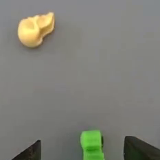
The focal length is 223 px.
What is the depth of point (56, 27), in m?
0.137
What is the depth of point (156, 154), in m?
0.084
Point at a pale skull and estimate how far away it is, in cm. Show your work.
Pixel: (34, 29)
Opposite edges: (34, 16), (40, 44)
Size in pixels = √((40 - 34)² + (44 - 16)²) = 29 px
Actual size ≈ 1.6 cm
Distance from the camera = focal length · actual size / size in pixels = 223 · 1.6 / 29 = 12.3 cm
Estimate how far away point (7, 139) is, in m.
0.132
